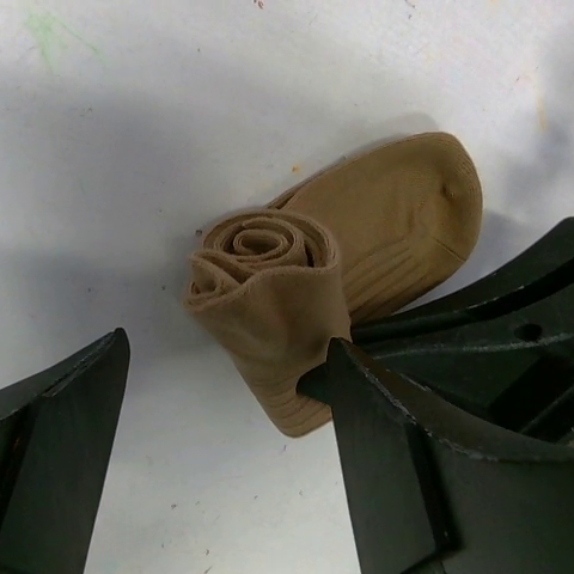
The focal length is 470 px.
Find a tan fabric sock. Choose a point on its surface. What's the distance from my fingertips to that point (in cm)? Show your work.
Where the fingertips would meet: at (227, 345), depth: about 14.9 cm
Tan fabric sock: at (264, 292), depth: about 13.9 cm
Forward = object depth - fingertip depth = 13.9 - 14.9 = -1.0 cm
Right of the fingertips: about 1.2 cm
Down from the fingertips: about -1.7 cm
Straight-line distance = sqrt(forward^2 + right^2 + down^2) = sqrt((-1.0)^2 + 1.2^2 + (-1.7)^2) = 2.3 cm
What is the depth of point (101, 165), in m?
0.140
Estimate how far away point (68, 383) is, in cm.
10.1
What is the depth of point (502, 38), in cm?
19.3
